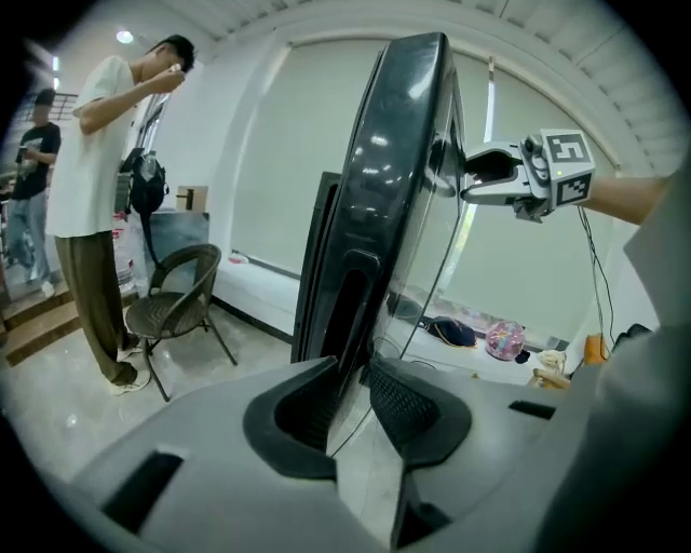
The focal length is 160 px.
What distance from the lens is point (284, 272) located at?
1293 mm

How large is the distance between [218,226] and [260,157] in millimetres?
665

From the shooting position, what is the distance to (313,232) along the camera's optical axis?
476mm

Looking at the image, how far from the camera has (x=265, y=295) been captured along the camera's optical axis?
1076mm

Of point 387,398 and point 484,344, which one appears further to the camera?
point 484,344

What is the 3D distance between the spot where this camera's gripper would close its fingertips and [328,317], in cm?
3.4

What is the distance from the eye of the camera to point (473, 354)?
2.899 ft

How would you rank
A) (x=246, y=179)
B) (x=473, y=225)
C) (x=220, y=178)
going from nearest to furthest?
1. (x=473, y=225)
2. (x=220, y=178)
3. (x=246, y=179)

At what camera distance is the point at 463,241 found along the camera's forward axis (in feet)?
2.959

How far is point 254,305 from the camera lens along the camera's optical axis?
1127mm

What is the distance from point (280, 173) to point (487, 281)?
166.4 cm

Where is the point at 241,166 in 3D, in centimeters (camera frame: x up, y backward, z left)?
(93.5, -108.2, 93.4)

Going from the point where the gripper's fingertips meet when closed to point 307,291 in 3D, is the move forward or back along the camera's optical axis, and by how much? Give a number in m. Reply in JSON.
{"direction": "forward", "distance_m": 0.419}

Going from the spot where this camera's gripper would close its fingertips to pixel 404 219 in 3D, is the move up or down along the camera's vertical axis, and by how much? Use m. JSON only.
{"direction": "up", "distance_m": 0.087}

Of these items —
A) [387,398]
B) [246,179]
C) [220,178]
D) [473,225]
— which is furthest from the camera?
[246,179]

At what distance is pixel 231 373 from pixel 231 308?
0.616 meters

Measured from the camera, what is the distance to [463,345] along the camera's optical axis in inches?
36.36

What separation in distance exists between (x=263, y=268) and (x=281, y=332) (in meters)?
0.588

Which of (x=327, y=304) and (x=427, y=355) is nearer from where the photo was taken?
(x=327, y=304)

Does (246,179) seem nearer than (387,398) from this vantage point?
No

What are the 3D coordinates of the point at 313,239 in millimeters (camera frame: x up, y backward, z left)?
(113, -481, 113)

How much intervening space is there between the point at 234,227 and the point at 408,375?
167.3cm

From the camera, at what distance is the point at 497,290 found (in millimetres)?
919

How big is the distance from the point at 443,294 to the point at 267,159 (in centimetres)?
164.3

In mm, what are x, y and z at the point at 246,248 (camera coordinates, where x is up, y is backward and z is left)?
(243, -1293, 923)

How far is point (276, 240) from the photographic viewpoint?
3.949 ft

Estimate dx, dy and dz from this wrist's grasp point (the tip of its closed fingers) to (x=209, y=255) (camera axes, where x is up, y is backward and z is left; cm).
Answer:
(16.6, -60.5, 76.6)
